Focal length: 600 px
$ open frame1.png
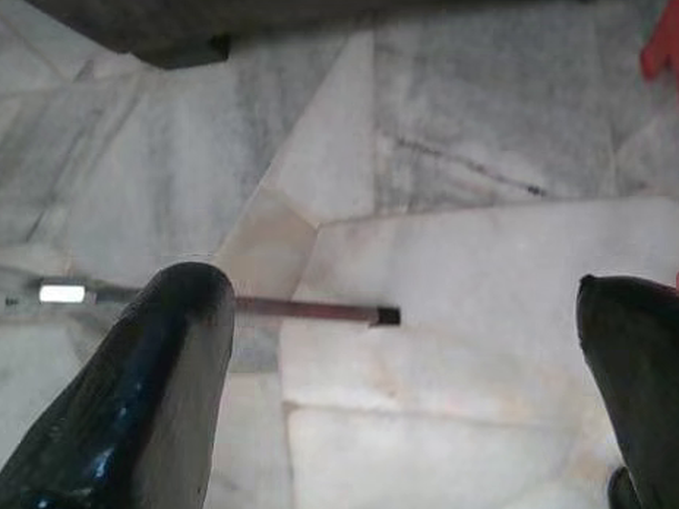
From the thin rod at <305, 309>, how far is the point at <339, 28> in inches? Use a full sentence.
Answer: The thin rod at <305, 309> and the point at <339, 28> sit about 17.1 inches from each other.
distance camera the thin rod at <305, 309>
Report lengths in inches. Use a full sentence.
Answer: Along the camera's viewing axis, the thin rod at <305, 309> is 25.0 inches out.
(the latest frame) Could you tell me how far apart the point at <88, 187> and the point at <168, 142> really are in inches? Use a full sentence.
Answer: A string stretched from the point at <88, 187> to the point at <168, 142> would measure 6.0 inches.
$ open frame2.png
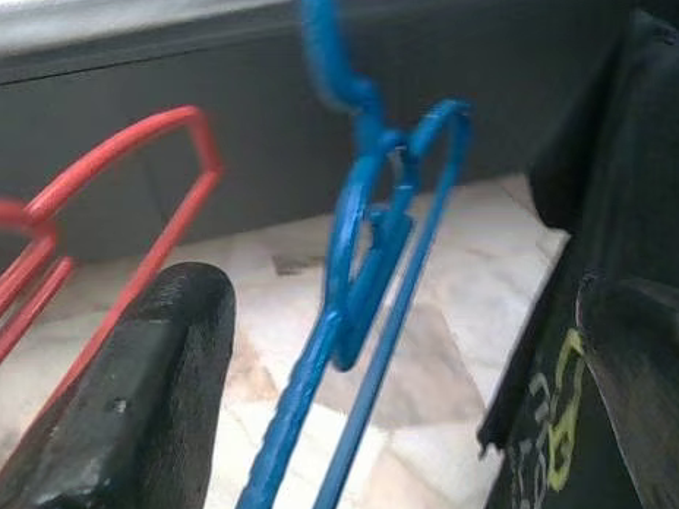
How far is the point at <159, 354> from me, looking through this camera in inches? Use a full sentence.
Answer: From where the picture was taken, the point at <159, 354> is about 2.7 inches away.
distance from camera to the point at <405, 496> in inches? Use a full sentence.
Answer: The z-distance from the camera to the point at <405, 496> is 33.7 inches.
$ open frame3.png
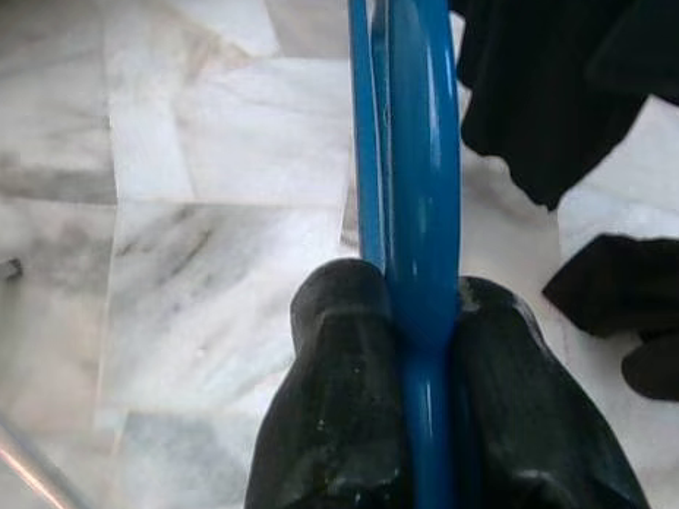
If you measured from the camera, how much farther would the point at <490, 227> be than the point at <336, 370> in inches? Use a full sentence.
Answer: The offset in depth of the point at <490, 227> relative to the point at <336, 370> is 30.3 inches.
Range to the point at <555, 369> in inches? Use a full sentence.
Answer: The distance between the lens and the point at <555, 369> is 2.8 inches.
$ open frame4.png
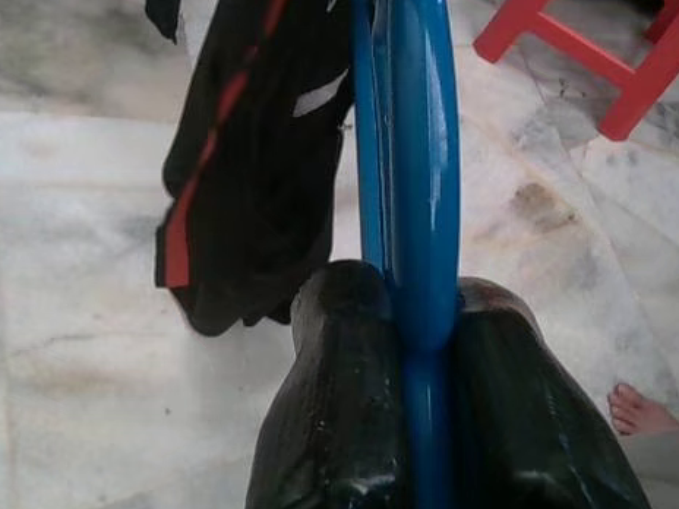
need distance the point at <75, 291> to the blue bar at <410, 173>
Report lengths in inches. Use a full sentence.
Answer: The estimated distance from the blue bar at <410, 173> to the point at <75, 291> is 30.3 inches.
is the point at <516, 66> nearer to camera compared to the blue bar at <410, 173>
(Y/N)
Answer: N
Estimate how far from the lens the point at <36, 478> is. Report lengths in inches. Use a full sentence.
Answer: The scene depth at the point at <36, 478> is 26.1 inches.
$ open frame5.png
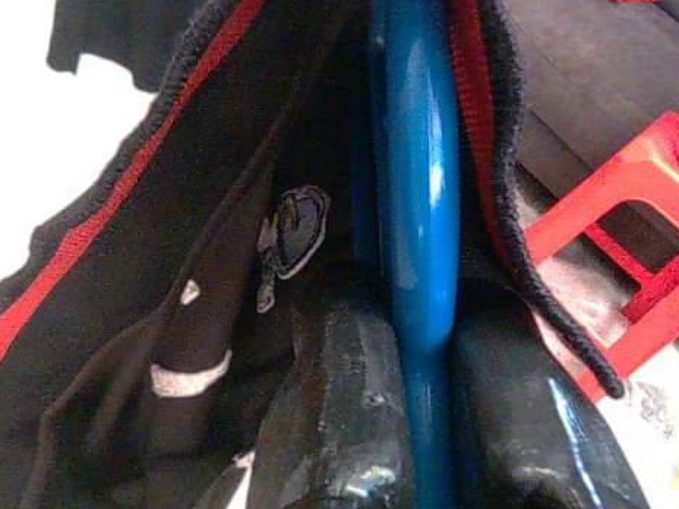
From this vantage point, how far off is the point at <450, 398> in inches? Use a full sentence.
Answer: From the viewpoint of this photo, the point at <450, 398> is 2.9 inches away.
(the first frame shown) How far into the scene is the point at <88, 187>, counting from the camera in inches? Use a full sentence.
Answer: The camera sees the point at <88, 187> at a depth of 36.5 inches.
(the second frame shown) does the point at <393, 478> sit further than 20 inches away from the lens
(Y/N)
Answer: Y
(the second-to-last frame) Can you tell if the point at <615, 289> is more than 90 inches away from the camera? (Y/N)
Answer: N
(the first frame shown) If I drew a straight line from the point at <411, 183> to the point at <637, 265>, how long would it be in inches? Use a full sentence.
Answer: The estimated distance from the point at <637, 265> to the point at <411, 183> is 11.0 inches.
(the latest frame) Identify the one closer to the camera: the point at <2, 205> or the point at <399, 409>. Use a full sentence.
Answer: Measured from the camera, the closer of the point at <2, 205> and the point at <399, 409> is the point at <399, 409>.
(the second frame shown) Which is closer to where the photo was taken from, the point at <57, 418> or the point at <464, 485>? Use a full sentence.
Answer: Measured from the camera, the closer of the point at <57, 418> and the point at <464, 485> is the point at <57, 418>.
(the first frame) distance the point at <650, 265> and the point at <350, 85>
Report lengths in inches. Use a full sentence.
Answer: The direct distance between the point at <650, 265> and the point at <350, 85> works out to 17.5 inches.
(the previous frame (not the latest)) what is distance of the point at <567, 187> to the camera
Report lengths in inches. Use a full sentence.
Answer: The point at <567, 187> sits 39.8 inches from the camera.
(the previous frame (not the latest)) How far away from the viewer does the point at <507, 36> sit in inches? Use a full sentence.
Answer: The range from the camera to the point at <507, 36> is 40.9 inches.
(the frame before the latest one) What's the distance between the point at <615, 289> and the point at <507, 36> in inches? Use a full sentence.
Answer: distance from the point at <615, 289> to the point at <507, 36> is roughly 18.9 inches
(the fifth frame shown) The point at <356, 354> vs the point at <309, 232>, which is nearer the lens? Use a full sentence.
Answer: Looking at the point at <356, 354> and the point at <309, 232>, what sits nearer the lens is the point at <356, 354>.
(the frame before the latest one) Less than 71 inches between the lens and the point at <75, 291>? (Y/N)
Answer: Y
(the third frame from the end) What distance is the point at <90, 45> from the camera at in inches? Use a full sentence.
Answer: The scene depth at the point at <90, 45> is 41.6 inches.
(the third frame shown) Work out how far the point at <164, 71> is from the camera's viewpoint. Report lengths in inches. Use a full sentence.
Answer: The z-distance from the camera to the point at <164, 71> is 40.0 inches.
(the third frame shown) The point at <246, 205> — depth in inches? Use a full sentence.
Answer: The z-distance from the camera to the point at <246, 205> is 34.5 inches.
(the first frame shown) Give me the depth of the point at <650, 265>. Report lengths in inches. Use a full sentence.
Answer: The point at <650, 265> lies at roughly 25.0 inches from the camera.
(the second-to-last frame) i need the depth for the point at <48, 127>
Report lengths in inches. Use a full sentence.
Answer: The camera sees the point at <48, 127> at a depth of 33.4 inches.
